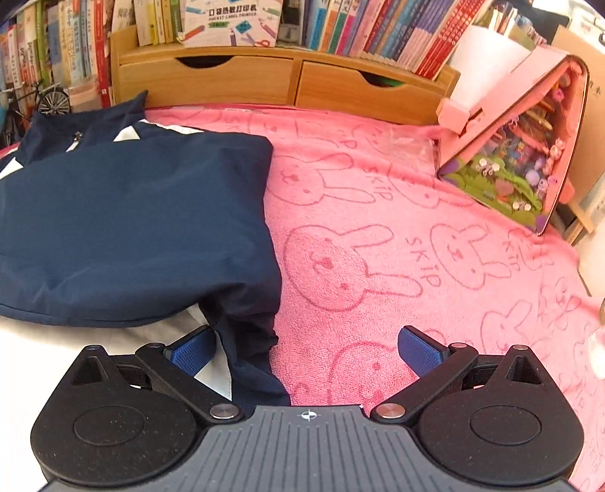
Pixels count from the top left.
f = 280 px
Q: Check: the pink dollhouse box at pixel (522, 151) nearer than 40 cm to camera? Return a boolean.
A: True
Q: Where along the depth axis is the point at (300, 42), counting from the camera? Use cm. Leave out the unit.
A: 30.6
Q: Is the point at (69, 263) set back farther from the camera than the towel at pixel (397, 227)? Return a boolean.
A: False
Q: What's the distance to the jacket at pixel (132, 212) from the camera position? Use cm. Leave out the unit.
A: 16.5
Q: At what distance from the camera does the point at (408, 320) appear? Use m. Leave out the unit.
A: 0.189
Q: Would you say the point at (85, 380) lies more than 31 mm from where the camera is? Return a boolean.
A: True
